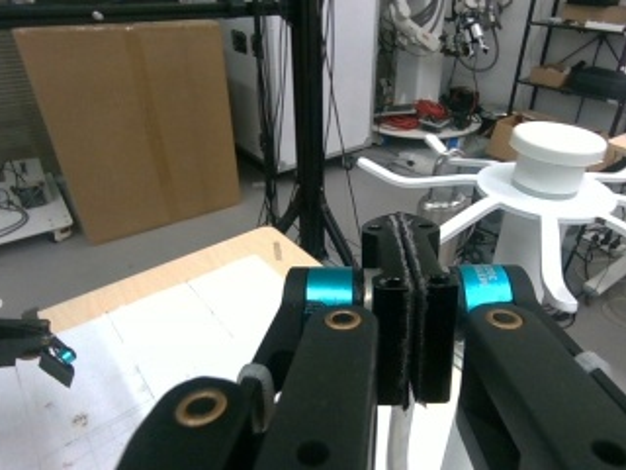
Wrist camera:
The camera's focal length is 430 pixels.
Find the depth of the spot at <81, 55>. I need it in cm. 168 centimeters
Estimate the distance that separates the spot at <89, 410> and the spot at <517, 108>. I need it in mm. 3461 millimeters
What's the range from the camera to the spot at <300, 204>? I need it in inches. 67 inches
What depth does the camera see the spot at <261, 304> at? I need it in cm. 70 centimeters
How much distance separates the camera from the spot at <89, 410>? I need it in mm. 550 millimeters
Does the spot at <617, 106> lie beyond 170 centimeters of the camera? Yep
